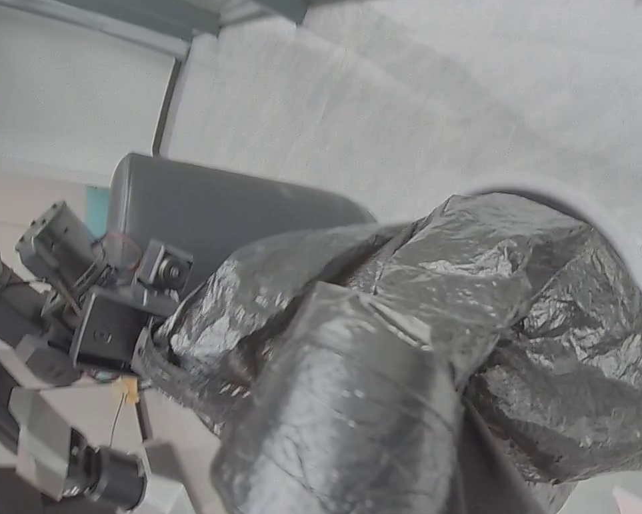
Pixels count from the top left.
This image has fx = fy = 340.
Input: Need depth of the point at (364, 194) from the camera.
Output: 70.3 centimetres
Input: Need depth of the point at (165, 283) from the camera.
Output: 25.8 centimetres
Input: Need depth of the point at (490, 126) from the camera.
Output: 45.3 centimetres
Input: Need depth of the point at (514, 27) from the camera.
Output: 40.5 centimetres
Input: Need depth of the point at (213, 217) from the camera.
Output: 47.1 centimetres
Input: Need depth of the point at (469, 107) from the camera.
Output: 48.5 centimetres
